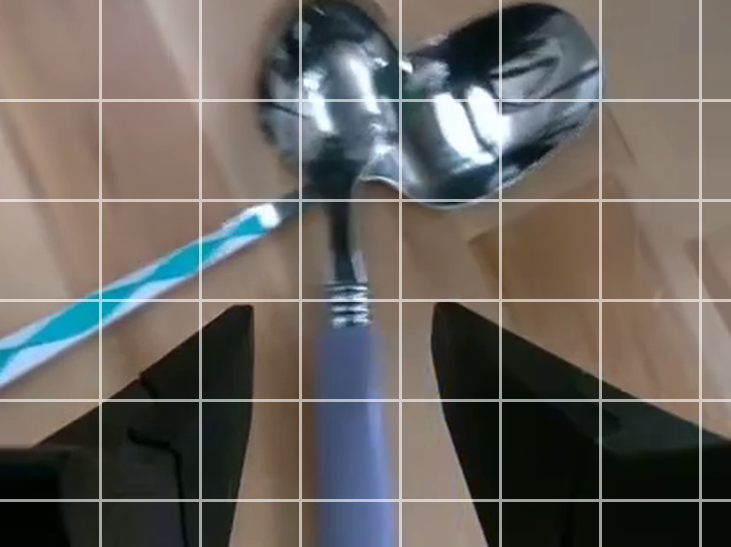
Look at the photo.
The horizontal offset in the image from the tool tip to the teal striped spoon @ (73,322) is 2.3 in to the left.
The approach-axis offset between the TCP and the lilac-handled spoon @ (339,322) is 0.6 in.
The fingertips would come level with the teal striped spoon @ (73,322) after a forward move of 0.5 in.
